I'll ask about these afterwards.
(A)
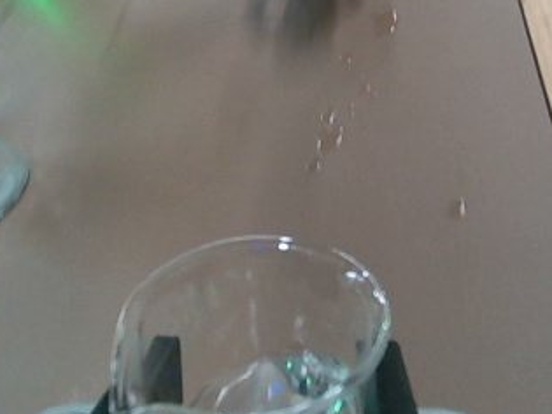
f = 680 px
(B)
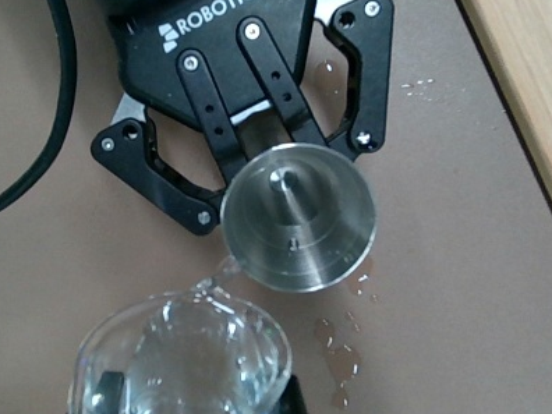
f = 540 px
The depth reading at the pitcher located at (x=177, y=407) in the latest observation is 0.148 metres.
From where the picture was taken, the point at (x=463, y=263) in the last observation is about 0.293 metres away.
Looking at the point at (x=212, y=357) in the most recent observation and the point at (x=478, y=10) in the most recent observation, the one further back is the point at (x=478, y=10) in the most recent observation.
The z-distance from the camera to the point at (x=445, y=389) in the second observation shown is 0.300 metres.
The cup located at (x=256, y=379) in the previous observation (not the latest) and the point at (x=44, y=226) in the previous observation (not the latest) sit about 0.387 metres from each other.
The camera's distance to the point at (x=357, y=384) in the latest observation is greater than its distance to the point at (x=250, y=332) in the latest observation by 0.132 metres.
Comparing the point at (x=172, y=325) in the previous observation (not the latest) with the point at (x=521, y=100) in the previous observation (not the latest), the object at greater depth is the point at (x=521, y=100) in the previous observation (not the latest).
